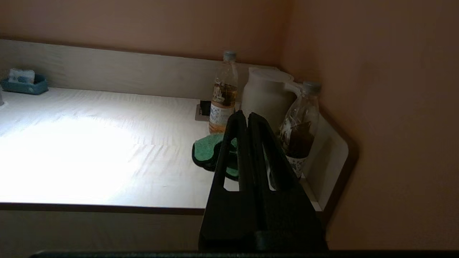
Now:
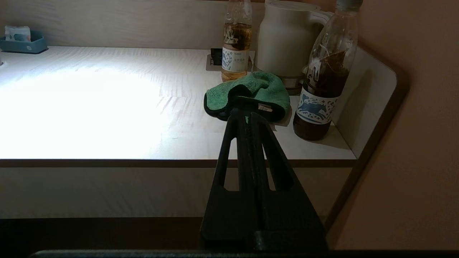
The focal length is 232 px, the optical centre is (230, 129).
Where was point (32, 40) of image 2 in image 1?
[35, 82]
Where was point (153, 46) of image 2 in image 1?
[148, 93]
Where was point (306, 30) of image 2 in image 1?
[282, 96]
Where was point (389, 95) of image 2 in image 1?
[344, 161]
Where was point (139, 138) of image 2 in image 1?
[132, 186]
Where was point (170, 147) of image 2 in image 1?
[160, 195]
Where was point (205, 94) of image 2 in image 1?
[193, 145]
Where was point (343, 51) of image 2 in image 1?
[309, 121]
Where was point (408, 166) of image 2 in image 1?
[361, 221]
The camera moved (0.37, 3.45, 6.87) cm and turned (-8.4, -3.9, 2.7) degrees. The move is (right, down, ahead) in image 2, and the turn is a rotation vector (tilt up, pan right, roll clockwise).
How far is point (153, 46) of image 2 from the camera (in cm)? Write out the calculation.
Match in image 1: (148, 93)
Lens distortion: small
Without the rotation = (148, 93) rotated by (8.4, 3.9, -2.7) degrees = (161, 62)
Shift in y = 62 - 46 = 16 px
Pixels from centre = 62 - 129 = -67 px
Depth = (focal length * move down - pixels from centre * move ahead) / shift = (232 * 3.45 - (-67) * 6.87) / 16 = (800.4 - (-460.29)) / 16 = 1260.69 / 16 = 78.8 cm
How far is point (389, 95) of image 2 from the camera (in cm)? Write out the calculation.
Match in image 1: (344, 161)
Lens distortion: small
Without the rotation = (344, 161) rotated by (8.4, 3.9, -2.7) degrees = (364, 121)
Shift in y = 121 - 95 = 26 px
Pixels from centre = 121 - 129 = -8 px
Depth = (focal length * move down - pixels from centre * move ahead) / shift = (232 * 3.45 - (-8) * 6.87) / 26 = (800.4 - (-54.96)) / 26 = 855.36 / 26 = 32.9 cm
